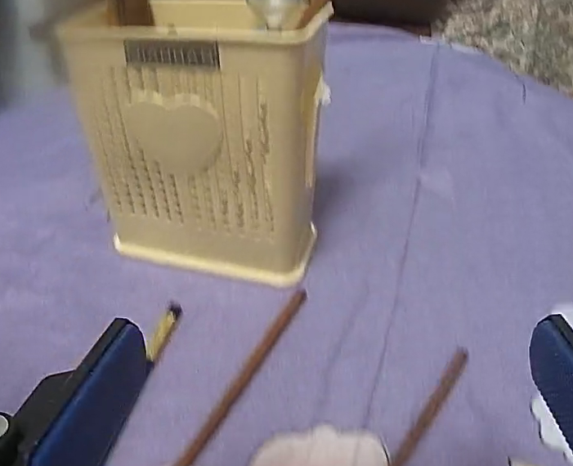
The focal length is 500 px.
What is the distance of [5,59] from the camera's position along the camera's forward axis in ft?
3.245

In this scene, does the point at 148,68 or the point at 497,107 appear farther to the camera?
the point at 497,107

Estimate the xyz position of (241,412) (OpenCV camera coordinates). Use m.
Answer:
(-0.023, 0.088, 0.236)

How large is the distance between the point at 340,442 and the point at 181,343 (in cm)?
10.2

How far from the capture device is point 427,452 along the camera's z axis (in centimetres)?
21.4

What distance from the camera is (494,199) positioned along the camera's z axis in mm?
360

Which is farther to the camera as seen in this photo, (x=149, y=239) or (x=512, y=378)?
(x=149, y=239)

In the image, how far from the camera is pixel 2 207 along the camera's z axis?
0.367 meters

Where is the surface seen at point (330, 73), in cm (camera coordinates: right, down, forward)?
(4.9, -18.2, 55.4)

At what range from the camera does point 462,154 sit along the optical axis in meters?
0.411

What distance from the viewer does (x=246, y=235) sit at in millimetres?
288

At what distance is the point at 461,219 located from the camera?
34.5 centimetres

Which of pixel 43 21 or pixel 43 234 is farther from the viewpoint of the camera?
pixel 43 21

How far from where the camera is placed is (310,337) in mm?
272

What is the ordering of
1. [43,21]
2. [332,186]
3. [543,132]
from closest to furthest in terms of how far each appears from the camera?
[332,186], [543,132], [43,21]

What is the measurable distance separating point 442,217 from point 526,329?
0.364ft

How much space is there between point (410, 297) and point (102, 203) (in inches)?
9.29

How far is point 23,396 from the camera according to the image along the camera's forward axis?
0.777 ft

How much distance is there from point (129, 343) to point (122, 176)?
0.657 feet

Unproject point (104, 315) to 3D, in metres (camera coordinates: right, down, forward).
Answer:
(-0.109, 0.050, 0.285)

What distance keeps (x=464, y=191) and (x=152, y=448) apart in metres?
0.285

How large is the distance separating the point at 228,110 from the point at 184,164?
0.046 meters

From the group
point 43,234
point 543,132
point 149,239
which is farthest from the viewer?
point 543,132
